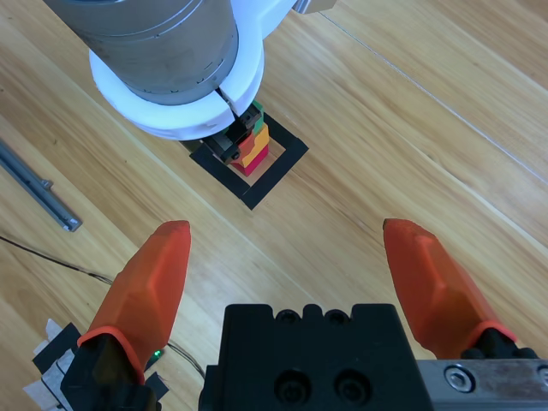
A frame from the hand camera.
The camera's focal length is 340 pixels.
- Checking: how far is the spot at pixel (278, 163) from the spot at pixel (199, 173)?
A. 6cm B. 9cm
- B. 9cm
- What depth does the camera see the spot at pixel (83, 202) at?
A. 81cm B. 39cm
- B. 39cm
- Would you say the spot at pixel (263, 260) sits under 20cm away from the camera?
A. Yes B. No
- B. No
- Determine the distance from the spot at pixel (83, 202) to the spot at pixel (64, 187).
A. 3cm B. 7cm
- A. 3cm
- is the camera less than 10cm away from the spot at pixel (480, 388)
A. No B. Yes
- B. Yes
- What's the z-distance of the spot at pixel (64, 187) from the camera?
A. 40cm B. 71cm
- A. 40cm
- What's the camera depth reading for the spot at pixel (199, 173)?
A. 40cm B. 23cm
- A. 40cm
